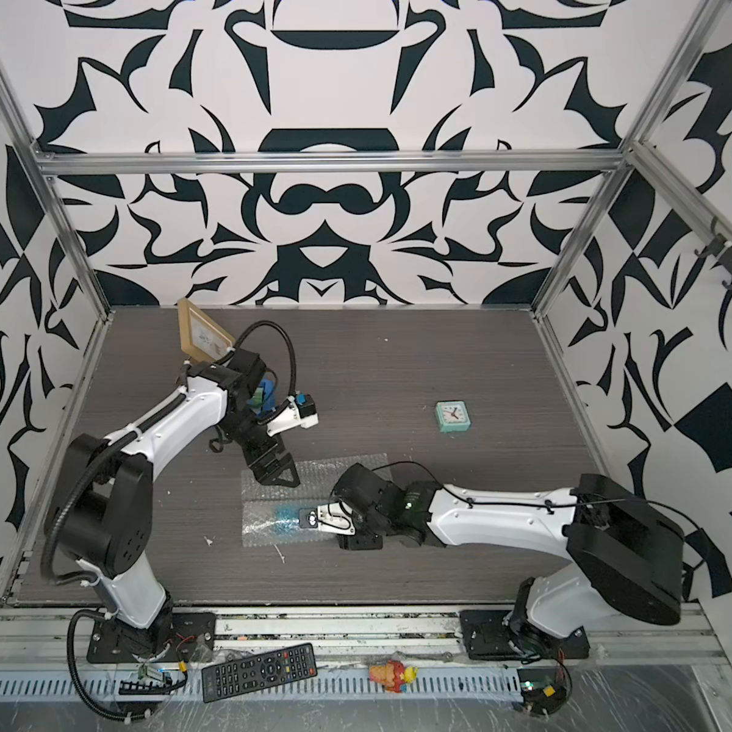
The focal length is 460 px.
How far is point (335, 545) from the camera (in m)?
0.855
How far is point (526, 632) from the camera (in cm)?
65.9
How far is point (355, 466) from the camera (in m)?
0.687
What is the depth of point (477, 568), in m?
0.831
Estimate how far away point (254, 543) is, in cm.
82.2
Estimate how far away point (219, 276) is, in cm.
118.5
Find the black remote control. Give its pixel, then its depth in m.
(275, 667), 0.717 m
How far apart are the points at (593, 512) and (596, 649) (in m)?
0.416
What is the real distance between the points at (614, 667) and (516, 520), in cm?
45.3
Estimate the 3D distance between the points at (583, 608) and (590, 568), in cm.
14.8
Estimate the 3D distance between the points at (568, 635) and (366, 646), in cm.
29.9
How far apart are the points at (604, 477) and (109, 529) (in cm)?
51.0
